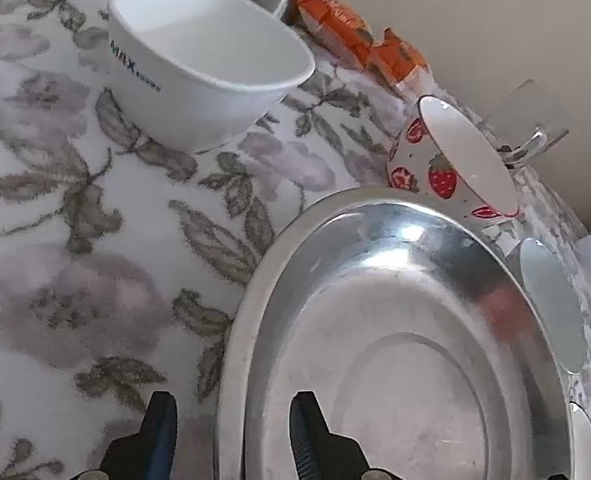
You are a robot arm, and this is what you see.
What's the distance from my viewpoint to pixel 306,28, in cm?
38.7 centimetres, roughly.
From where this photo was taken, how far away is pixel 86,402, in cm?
It's 13.1 centimetres away.
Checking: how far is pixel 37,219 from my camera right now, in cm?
Roughly 15.7 centimetres from the viewpoint.
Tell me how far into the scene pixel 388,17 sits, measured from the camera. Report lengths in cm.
49.8 centimetres or so.
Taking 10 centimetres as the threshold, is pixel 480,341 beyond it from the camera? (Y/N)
Y
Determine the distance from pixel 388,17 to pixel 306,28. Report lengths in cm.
18.3 centimetres or so.
